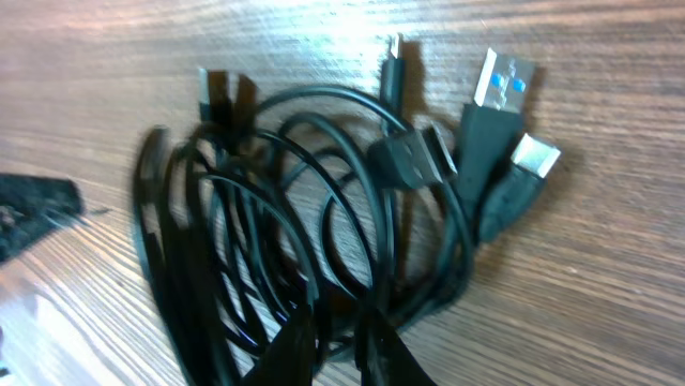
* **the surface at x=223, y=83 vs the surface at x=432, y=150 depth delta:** 6 cm
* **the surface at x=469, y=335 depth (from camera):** 11 cm
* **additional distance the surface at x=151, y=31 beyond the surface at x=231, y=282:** 3 cm
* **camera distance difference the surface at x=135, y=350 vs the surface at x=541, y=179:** 16 cm
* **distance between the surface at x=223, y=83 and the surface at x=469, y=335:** 13 cm
